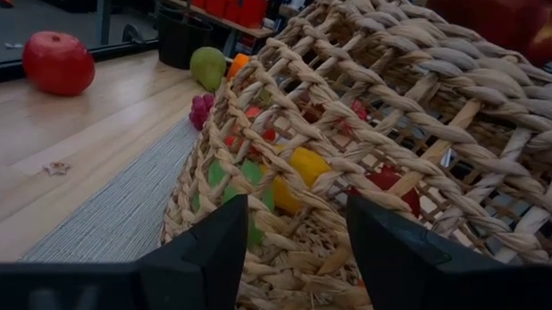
Prompt: How much distance separates the camera from the spot at (18,238)?
Options: 47.2 cm | 9.8 cm | 21.5 cm | 103.7 cm
Response: 21.5 cm

Prompt: how far the spot at (288,187) from the spot at (18,238)
Options: 5.7 cm | 2.9 cm | 11.2 cm | 22.1 cm
Response: 22.1 cm

Prompt: dist the spot at (146,210) to the spot at (149,195)?
Response: 2.2 cm

Prompt: Hey, which is nearer the camera, the spot at (149,195) or the spot at (318,151)?
Options: the spot at (149,195) | the spot at (318,151)
Response: the spot at (318,151)

Prompt: Which is nearest the camera out of the spot at (122,10) and the spot at (146,210)?
Options: the spot at (146,210) | the spot at (122,10)
Response: the spot at (146,210)

